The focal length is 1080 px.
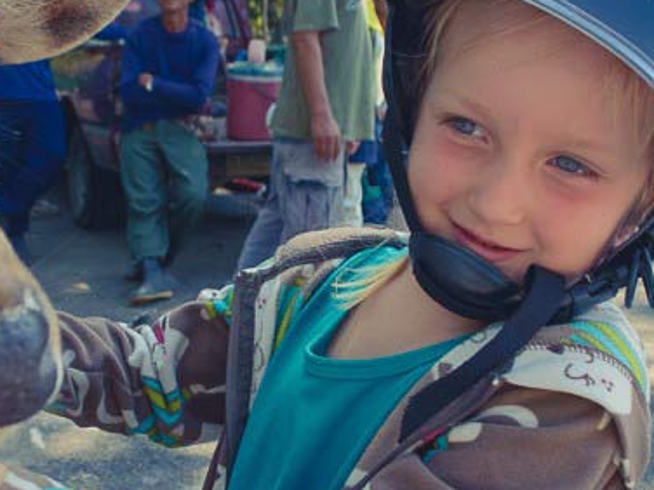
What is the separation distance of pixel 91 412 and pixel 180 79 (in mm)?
6314

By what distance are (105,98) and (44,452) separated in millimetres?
5383

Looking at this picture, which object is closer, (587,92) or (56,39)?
(587,92)

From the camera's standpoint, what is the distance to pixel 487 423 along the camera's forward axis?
157cm

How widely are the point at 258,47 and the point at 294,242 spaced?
820 cm

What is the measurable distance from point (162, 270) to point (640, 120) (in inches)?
256

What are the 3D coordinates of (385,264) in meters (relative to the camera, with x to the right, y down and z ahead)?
(0.11, 0.04, 2.06)

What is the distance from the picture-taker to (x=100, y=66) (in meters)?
9.80

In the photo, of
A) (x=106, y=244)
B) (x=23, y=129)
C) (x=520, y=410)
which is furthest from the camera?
(x=106, y=244)

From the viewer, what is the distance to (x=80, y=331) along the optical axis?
2.06 m

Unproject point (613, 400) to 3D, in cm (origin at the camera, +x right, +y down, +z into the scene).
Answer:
(39, 22, 154)

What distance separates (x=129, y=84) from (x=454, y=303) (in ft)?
22.3

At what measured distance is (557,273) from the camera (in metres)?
1.72

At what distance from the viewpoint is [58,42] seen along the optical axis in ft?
7.62

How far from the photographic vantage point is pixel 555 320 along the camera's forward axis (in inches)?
68.1

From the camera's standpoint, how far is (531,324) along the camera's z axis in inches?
64.5

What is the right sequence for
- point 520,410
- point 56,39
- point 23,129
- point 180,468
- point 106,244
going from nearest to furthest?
point 520,410 → point 56,39 → point 180,468 → point 23,129 → point 106,244

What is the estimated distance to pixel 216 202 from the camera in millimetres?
11464

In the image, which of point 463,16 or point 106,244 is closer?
point 463,16

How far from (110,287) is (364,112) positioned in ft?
8.42

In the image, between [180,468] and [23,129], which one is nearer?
[180,468]

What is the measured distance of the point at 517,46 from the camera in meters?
1.69

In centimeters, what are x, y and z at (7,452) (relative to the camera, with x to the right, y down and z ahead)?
(-151, 98, 497)
